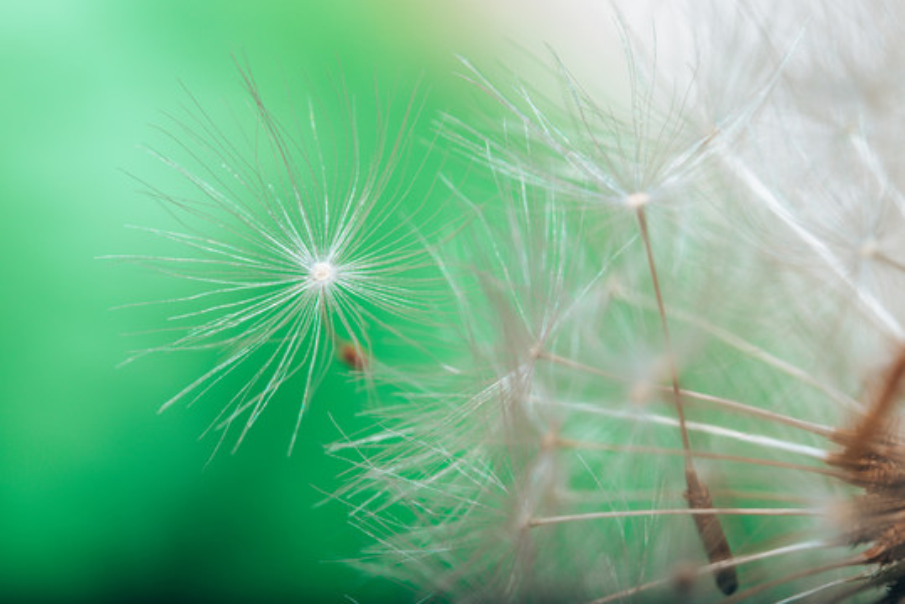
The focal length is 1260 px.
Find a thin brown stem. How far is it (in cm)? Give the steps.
Position in the image: (690, 473)
Endpoints: (637, 208), (727, 594)
Span in the image = √((727 - 637)² + (594 - 208)²) = 396 px
Physical span ≈ 1.2 cm
Distance from the camera = focal length × physical span / span in the image = 1260 × 1.2 / 396 = 3.8 cm
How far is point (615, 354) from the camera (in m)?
0.04
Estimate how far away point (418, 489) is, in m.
0.04
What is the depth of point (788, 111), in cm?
4.1
